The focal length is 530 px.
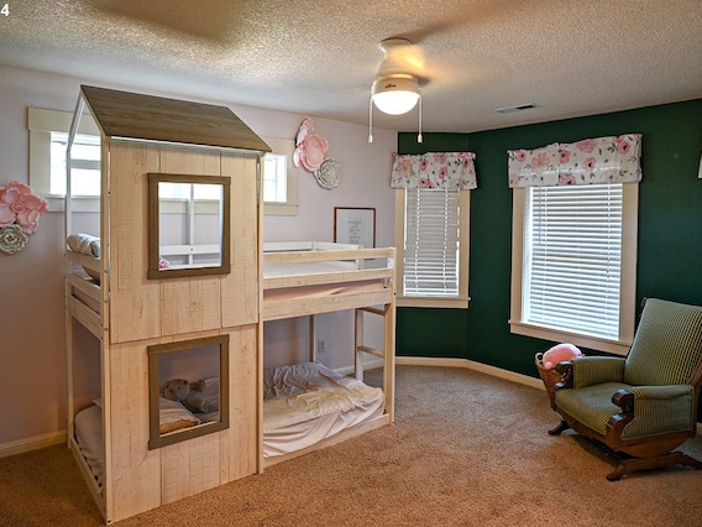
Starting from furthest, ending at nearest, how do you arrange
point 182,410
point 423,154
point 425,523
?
point 423,154
point 182,410
point 425,523

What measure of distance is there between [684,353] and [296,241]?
287 centimetres

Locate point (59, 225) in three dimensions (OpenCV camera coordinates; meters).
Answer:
(-1.82, -0.24, 3.30)

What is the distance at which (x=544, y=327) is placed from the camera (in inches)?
181

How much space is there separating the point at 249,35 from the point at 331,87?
1034mm

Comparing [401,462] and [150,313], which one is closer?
[150,313]

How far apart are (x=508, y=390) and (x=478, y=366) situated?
24.0 inches

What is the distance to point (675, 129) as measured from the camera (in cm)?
382

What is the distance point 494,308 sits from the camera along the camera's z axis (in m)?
5.02

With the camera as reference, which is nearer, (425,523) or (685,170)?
(425,523)

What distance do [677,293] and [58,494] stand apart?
4162 millimetres

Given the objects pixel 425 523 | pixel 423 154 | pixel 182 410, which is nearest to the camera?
pixel 425 523

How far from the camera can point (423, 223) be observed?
17.1ft

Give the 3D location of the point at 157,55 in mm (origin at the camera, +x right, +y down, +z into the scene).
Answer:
(-1045, -1125, 2856)

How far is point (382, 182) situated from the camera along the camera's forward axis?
5.09m

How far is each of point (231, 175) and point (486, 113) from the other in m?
2.38

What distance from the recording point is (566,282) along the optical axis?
452 cm

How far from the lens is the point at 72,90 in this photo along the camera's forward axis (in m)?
3.32

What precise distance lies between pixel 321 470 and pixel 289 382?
0.90 m

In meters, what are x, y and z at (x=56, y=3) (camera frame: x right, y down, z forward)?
(-1.22, -1.08, 2.19)

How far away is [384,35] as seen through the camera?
2544 millimetres

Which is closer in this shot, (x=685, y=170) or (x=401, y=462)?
(x=401, y=462)

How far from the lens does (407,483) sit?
9.66 feet
